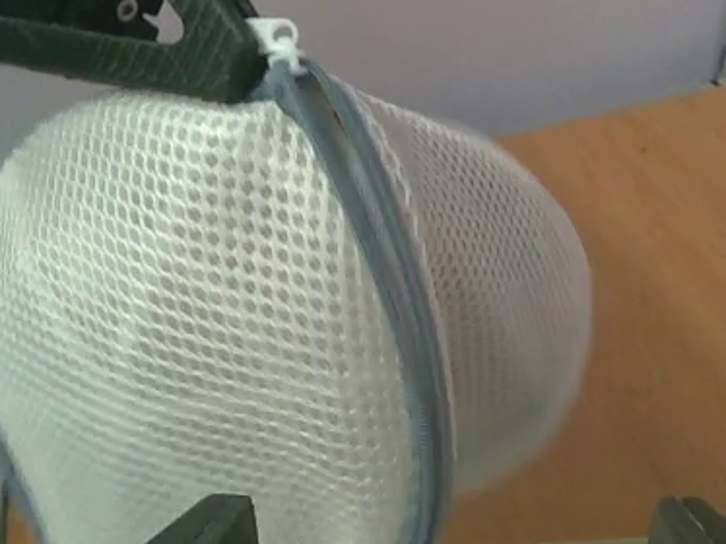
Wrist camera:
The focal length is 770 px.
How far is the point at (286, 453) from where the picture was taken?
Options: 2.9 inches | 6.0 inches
6.0 inches
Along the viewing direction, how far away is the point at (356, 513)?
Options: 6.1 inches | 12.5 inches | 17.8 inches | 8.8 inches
6.1 inches
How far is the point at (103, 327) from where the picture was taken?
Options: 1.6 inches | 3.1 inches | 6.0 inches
6.0 inches
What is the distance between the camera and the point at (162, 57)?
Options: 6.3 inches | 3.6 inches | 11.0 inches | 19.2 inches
6.3 inches
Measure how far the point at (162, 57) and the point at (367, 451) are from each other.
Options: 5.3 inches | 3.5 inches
3.5 inches
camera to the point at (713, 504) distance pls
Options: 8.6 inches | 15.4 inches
15.4 inches
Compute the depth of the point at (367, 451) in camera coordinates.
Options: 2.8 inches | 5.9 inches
5.9 inches
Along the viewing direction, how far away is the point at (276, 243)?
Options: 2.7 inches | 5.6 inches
5.6 inches
